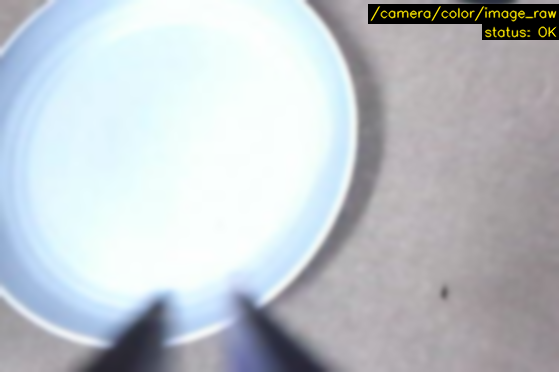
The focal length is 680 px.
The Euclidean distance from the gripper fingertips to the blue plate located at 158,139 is 23.4 centimeters.
